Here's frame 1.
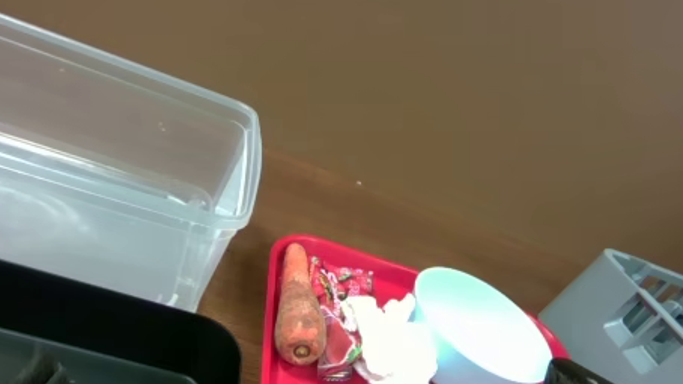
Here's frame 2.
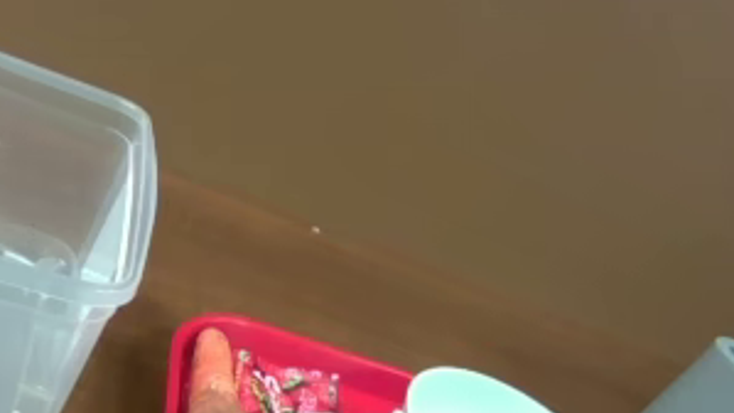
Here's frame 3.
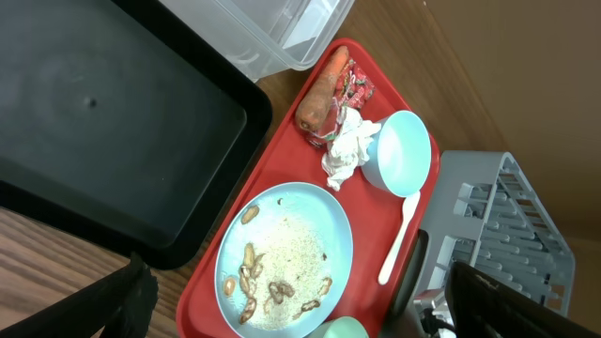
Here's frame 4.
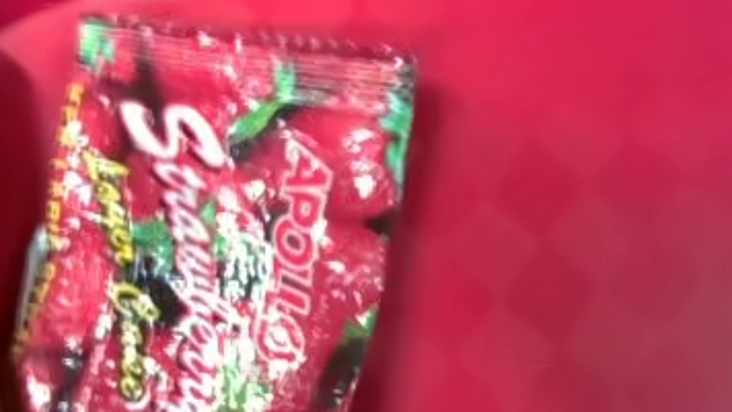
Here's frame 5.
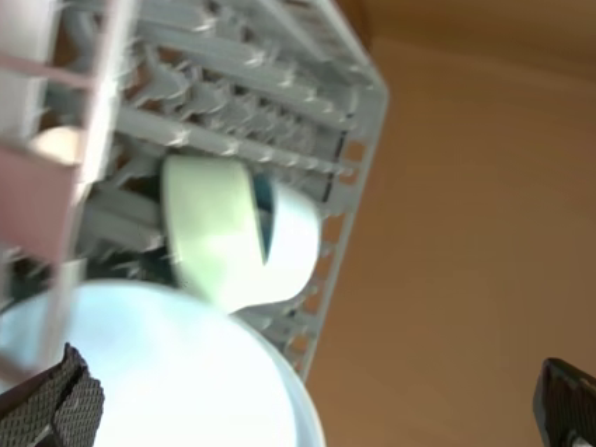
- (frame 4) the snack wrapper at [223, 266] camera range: 10.3 cm
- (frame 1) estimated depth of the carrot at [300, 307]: 32.4 cm
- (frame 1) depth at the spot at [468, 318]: 42.3 cm
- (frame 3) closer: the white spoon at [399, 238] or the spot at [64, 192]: the spot at [64, 192]
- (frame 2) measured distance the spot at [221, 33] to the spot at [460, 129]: 19.2 cm
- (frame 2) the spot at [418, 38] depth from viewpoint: 59.0 cm
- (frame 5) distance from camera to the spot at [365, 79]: 50.7 cm
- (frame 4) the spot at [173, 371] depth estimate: 9.8 cm
